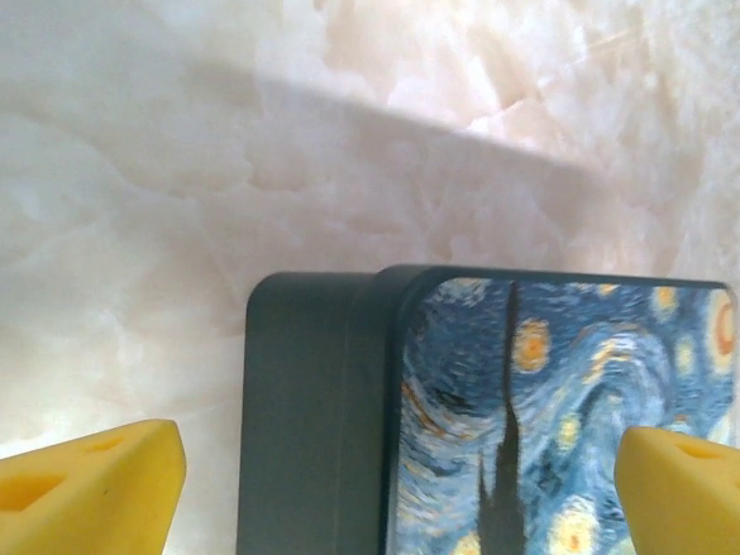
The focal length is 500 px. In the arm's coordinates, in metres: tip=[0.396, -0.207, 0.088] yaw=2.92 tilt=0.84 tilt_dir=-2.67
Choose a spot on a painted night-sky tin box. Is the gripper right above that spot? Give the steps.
Painted night-sky tin box: at (437, 414)
Going straight down, the gripper lands at: (400, 448)
Gap right in the image ≈ 0.006 m
Gap up in the image ≈ 0.005 m
Image right, in the arm's axes = (cos(yaw), sin(yaw)) = (cos(2.92), sin(2.92)) = (-0.976, 0.220)
Image up, in the arm's axes = (-sin(yaw), cos(yaw)) = (-0.220, -0.976)
Move = gap right × image right + gap up × image up = 0.006 × (-0.976, 0.220) + 0.005 × (-0.220, -0.976) = (-0.007, -0.004) m
Target = tip + move = (0.396, -0.207) + (-0.007, -0.004) = (0.389, -0.211) m
Distance to move = √((-0.007)² + (-0.004)²) = 0.008 m
Lined up (within 0.02 m)? 0.008 < 0.02, so yes
